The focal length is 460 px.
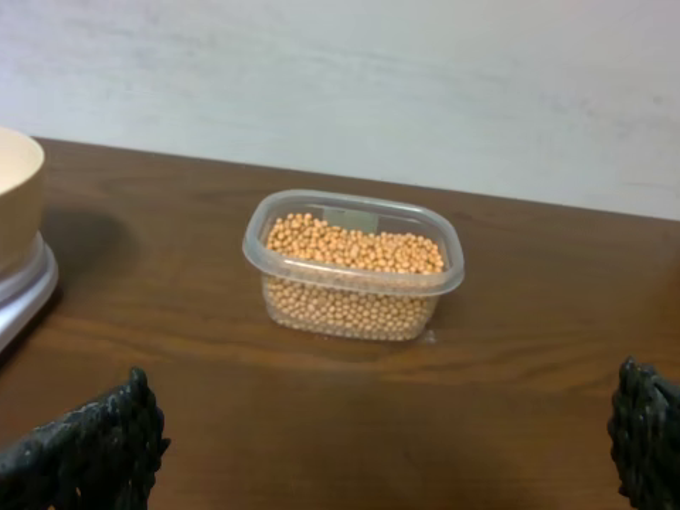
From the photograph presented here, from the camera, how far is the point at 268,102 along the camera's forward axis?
0.565m

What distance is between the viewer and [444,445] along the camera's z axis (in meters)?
0.280

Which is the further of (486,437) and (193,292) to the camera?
(193,292)

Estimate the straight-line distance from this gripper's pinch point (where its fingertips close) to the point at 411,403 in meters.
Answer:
0.225

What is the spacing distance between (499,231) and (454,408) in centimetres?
28.5

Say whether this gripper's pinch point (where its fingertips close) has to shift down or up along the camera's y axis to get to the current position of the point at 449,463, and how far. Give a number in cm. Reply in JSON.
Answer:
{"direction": "down", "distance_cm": 9.1}

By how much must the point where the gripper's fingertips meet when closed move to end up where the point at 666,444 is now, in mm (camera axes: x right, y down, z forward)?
(44, -4, -26)

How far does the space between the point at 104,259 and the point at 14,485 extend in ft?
1.224

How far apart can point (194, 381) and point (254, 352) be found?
0.045m

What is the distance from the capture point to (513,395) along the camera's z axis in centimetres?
31.9

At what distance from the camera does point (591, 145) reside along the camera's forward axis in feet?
1.910

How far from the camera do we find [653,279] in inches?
18.88

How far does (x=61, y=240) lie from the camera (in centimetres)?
42.3

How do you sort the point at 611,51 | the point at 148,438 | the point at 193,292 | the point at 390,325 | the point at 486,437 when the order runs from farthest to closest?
the point at 611,51, the point at 193,292, the point at 390,325, the point at 486,437, the point at 148,438

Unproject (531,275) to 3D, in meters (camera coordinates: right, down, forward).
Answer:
(0.199, 0.021, 0.460)

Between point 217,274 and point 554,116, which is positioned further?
point 554,116

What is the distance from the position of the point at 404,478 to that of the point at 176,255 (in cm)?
27.4

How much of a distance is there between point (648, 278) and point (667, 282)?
0.071ft

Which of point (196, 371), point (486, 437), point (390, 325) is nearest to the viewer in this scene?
point (486, 437)

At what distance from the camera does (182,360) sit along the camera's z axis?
0.320 meters

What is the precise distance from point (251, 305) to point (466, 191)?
36.9cm

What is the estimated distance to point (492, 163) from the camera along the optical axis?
59.8 cm

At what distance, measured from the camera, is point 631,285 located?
1.518 feet

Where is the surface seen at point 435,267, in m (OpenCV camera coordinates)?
(0.074, 0.009, 0.348)

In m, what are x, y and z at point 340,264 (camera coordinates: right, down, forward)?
(0.001, 0.007, 0.346)

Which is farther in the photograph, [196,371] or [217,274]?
[217,274]

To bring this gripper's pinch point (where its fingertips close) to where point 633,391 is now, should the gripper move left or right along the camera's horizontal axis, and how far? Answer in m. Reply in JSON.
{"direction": "right", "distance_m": 0.046}
